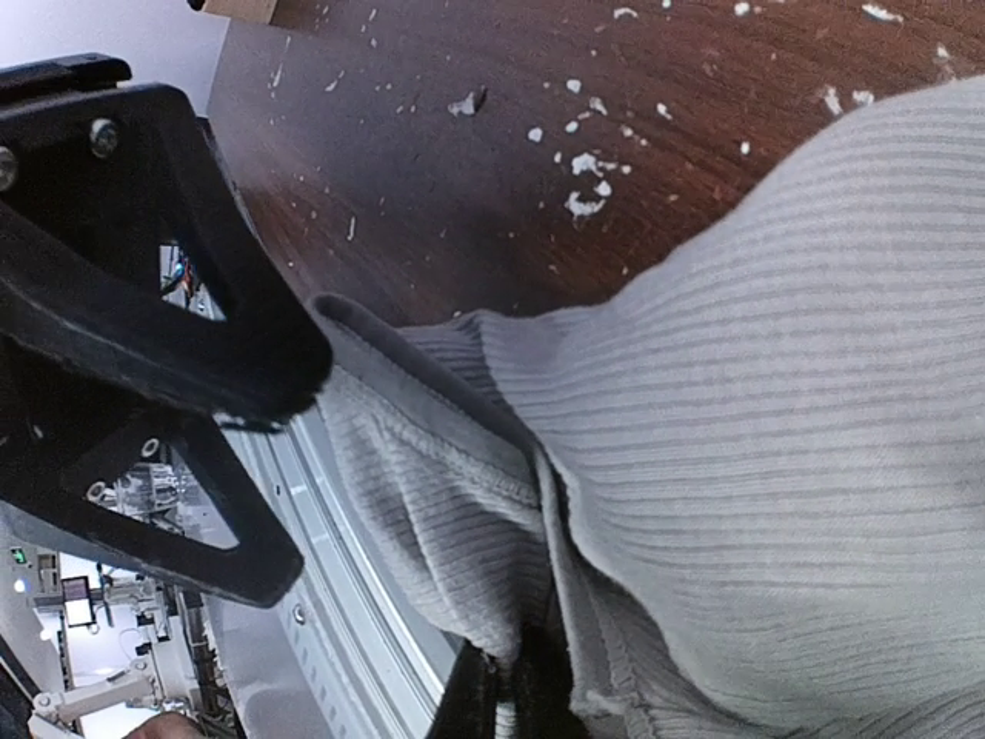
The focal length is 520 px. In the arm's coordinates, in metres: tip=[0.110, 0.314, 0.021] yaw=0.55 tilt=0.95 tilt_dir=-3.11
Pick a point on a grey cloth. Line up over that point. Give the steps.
Grey cloth: at (757, 427)
Where the gripper would land: (550, 627)
Gap right in the image: about 0.046 m
Gap up in the image: about 0.046 m
Image right, in the arm's axes = (cos(yaw), sin(yaw)) = (cos(0.55), sin(0.55)) = (0.853, 0.523)
Image up, in the arm's axes = (-sin(yaw), cos(yaw)) = (-0.523, 0.853)
Move = gap right * image right + gap up * image up = 0.046 * (0.853, 0.523) + 0.046 * (-0.523, 0.853) = (0.015, 0.063) m
Target = tip + move = (0.110, 0.314) + (0.015, 0.063) = (0.125, 0.377) m
Distance to move = sqrt(0.015^2 + 0.063^2) = 0.065 m
Lined up already (within 0.02 m)? 0.065 >= 0.02, so no
